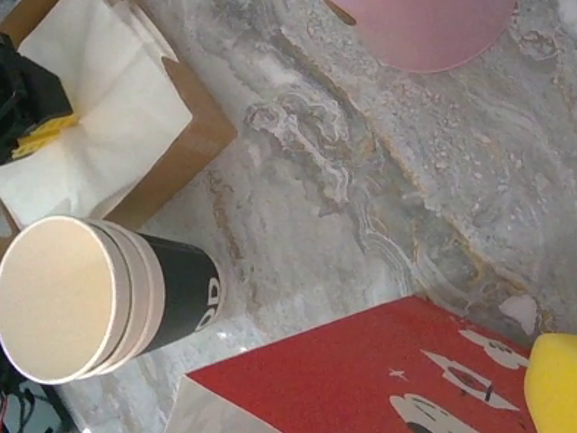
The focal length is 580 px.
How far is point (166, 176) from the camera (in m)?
0.424
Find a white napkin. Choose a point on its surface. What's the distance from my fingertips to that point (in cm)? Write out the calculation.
Where the fingertips would meet: at (246, 365), depth: about 9.3 cm
White napkin: at (106, 52), depth: about 48.1 cm
Forward = object depth - fingertip depth = 48.1 - 9.3 = 38.8 cm
Right of the fingertips: about -11.3 cm
Down from the fingertips: about -11.7 cm
Distance = sqrt(forward^2 + right^2 + down^2) = sqrt(38.8^2 + (-11.3)^2 + (-11.7)^2) = 42.1 cm
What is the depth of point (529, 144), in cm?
34.2
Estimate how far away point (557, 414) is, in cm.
8.7
